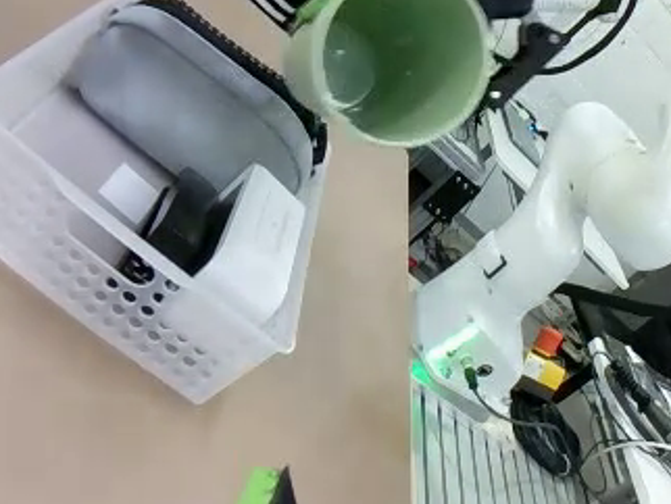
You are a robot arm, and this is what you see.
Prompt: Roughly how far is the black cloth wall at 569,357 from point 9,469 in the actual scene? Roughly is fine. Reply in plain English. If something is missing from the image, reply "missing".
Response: missing

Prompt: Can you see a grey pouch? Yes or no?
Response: Yes.

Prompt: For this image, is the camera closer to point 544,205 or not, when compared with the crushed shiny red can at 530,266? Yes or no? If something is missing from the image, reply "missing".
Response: missing

